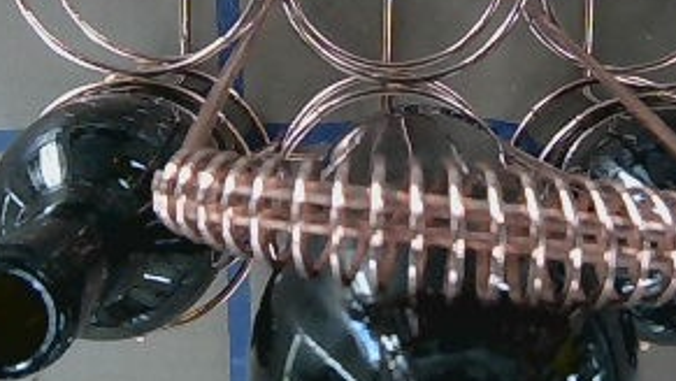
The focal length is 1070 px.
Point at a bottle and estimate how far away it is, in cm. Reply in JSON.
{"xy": [77, 263], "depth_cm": 23.4}
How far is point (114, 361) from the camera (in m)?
0.484
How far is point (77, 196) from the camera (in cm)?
27.6
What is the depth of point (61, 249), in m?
0.232
